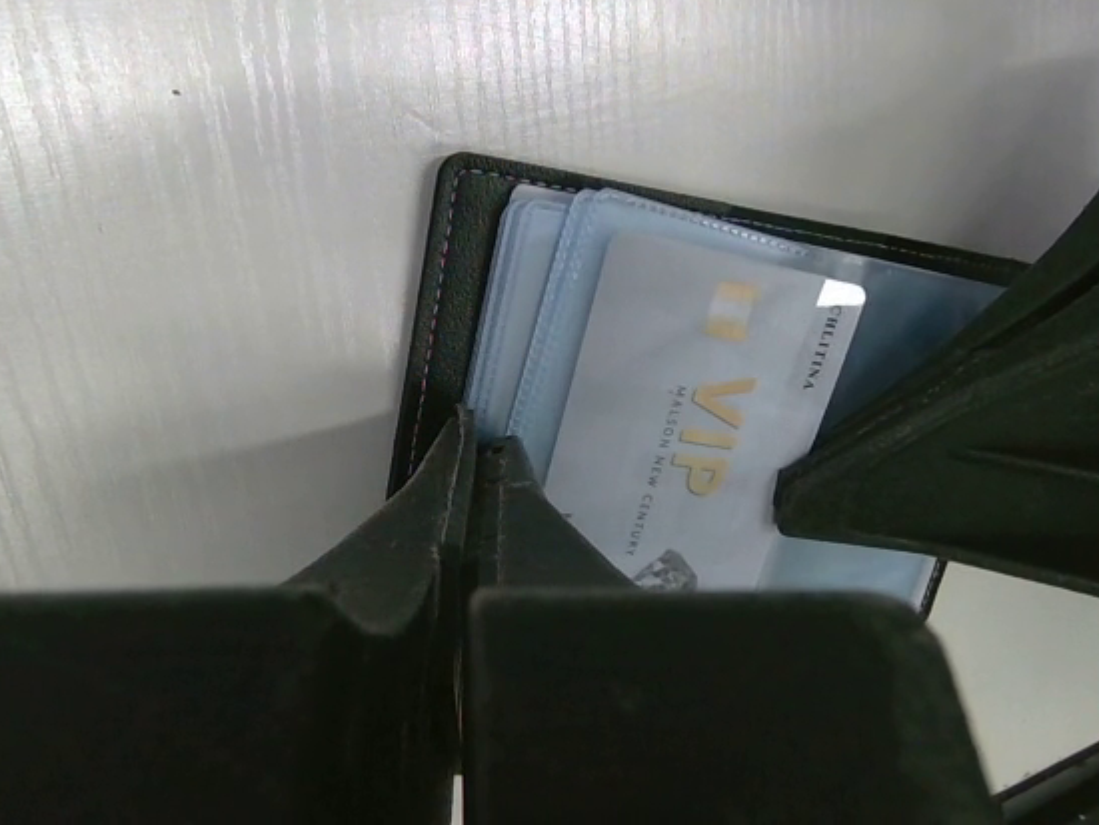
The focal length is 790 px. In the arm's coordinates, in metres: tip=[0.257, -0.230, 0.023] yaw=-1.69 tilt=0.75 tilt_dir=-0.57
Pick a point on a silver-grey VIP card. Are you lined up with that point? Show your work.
Silver-grey VIP card: pixel (682, 436)
Going straight down, the gripper lands at: (474, 436)
Error right in the image ≈ 0.039 m
Error up in the image ≈ 0.000 m
Image right, in the arm's axes = (cos(yaw), sin(yaw)) = (cos(-1.69), sin(-1.69)) = (-0.119, -0.993)
Image up, in the arm's axes = (-sin(yaw), cos(yaw)) = (0.993, -0.119)
Move = error right × image right + error up × image up = 0.039 × (-0.119, -0.993) + 0.000 × (0.993, -0.119) = (-0.005, -0.039) m
Goal = tip + move = (0.257, -0.230) + (-0.005, -0.039) = (0.252, -0.269) m
Distance to move = √((-0.005)² + (-0.039)²) = 0.039 m
Lined up (within 0.02 m)? 0.039 ≥ 0.02, so no
